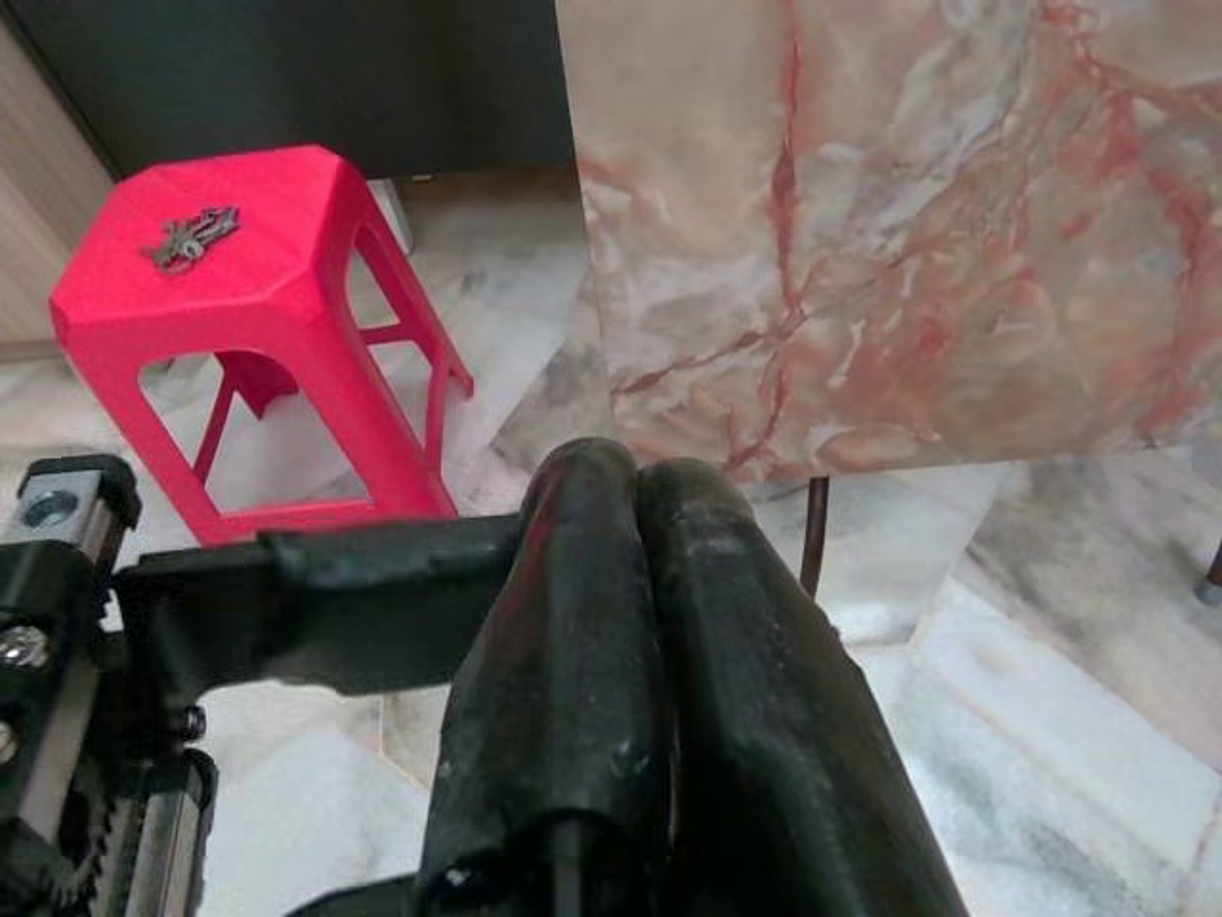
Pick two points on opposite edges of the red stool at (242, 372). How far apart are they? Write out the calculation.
Physical size ≈ 38.3 cm
Opposite edges: (127, 435), (416, 278)
Size in pixels = √((416 − 127)² + (435 − 278)²) = 329 px
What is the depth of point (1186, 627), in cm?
84.0
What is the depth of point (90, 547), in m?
0.104
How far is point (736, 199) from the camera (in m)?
0.534
